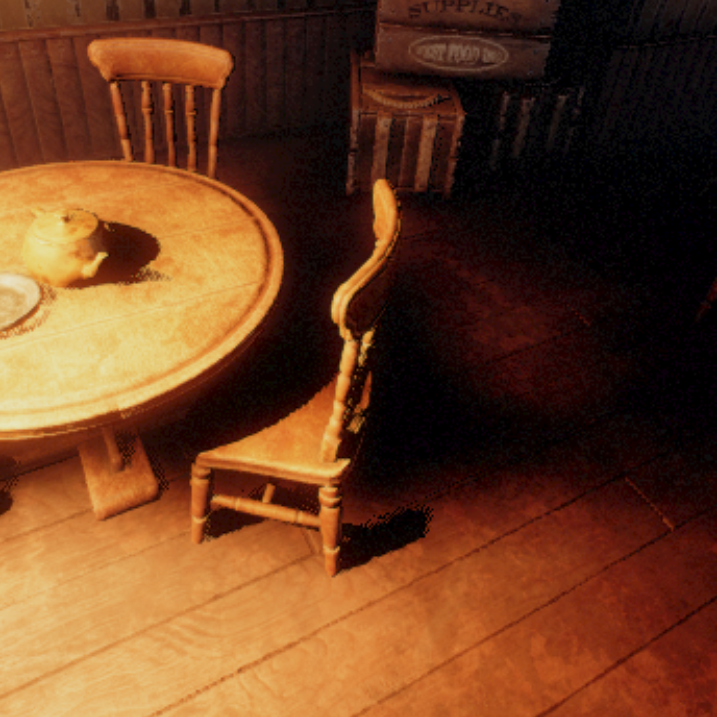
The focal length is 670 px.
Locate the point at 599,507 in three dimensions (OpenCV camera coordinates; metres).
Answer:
(0.90, 0.53, 2.62)

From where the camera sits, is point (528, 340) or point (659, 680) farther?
point (528, 340)

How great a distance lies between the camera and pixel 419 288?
3.50 metres

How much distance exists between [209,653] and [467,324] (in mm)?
1865

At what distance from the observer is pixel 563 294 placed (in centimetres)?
356

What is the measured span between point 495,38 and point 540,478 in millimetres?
2701

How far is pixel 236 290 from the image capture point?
2.08m

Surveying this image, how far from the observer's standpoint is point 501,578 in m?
2.38

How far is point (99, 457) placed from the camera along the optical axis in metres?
2.52

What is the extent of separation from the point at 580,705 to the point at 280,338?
71.0 inches

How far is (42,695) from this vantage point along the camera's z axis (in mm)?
2017

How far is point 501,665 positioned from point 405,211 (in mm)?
2589

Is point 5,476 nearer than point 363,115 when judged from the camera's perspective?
Yes

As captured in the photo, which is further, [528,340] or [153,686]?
[528,340]

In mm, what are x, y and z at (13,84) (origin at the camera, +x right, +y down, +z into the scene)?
(-2040, -1630, 3704)

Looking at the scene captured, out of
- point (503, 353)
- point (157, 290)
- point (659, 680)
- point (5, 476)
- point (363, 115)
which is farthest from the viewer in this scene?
point (363, 115)

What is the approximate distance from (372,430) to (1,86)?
2992 mm

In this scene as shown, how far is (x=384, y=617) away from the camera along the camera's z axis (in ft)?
7.39

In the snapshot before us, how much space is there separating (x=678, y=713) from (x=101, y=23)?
423 centimetres

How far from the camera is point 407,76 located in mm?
4168

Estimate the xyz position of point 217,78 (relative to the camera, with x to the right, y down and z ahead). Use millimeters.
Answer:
(-585, -1173, 2616)

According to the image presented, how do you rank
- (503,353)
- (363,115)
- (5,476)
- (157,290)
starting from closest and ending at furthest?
(157,290) < (5,476) < (503,353) < (363,115)

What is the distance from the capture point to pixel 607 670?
7.22 feet
